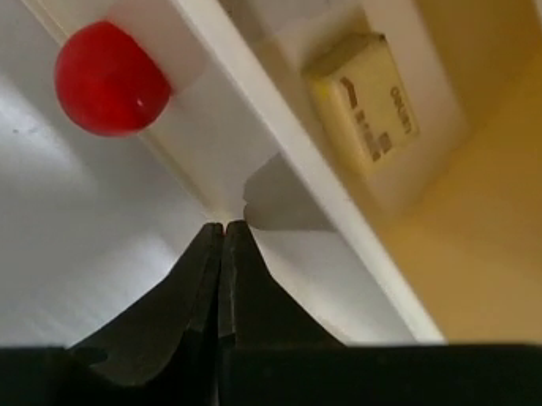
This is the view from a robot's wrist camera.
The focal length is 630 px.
1. How far from the camera would you say point column 356, row 356 is? Roughly is fine.
The camera depth at point column 356, row 356 is 3 centimeters.
2. Distance of the small cream block located at column 362, row 97 from the lens? Roughly is fine.
Measured from the camera, the small cream block located at column 362, row 97 is 16 centimeters away.
3. What distance separates point column 345, row 46 from the camera? Roughly is fine.
The z-distance from the camera to point column 345, row 46 is 16 centimeters.
4. If I'm looking through this camera, how far away is point column 503, row 146? Roughly is fine.
The depth of point column 503, row 146 is 19 centimeters.
5. Please estimate how far the small cream block located at column 362, row 97 lies from point column 101, row 340. Roughly is fine.
The estimated distance from point column 101, row 340 to the small cream block located at column 362, row 97 is 10 centimeters.
6. Which of point column 163, row 316 and point column 421, row 54 is the camera farther from?
Of the pair point column 163, row 316 and point column 421, row 54, the one farther out is point column 421, row 54.
